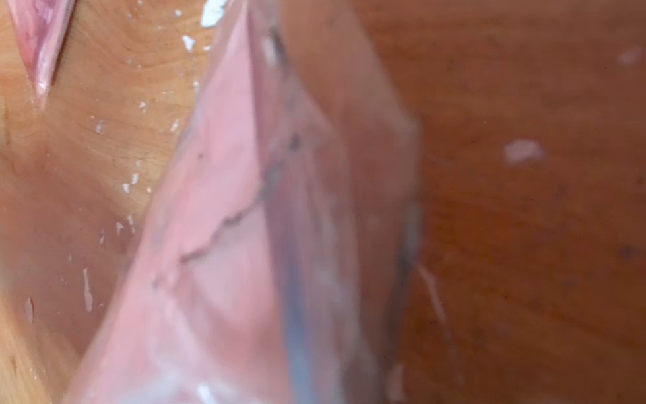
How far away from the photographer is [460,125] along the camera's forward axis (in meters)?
0.082

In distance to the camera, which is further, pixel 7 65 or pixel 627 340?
pixel 7 65

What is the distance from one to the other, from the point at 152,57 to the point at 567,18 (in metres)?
0.113

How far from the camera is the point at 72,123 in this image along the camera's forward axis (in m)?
0.187

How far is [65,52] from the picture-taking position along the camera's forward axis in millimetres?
187

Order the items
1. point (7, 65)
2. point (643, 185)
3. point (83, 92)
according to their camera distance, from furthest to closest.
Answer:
point (7, 65) → point (83, 92) → point (643, 185)

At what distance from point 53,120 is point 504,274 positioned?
0.696 ft

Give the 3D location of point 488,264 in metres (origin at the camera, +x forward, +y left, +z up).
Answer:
(0.082, -0.024, -0.009)

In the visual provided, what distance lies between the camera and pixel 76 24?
17.6 cm

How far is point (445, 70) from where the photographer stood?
0.082m

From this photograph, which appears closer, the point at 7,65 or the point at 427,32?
the point at 427,32

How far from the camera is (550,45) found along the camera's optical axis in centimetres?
7.3

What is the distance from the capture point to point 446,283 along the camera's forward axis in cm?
8.6

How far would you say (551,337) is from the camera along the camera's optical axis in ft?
0.255

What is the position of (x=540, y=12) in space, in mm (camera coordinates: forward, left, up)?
(73, -29, 26)

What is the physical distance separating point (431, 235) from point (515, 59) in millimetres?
29
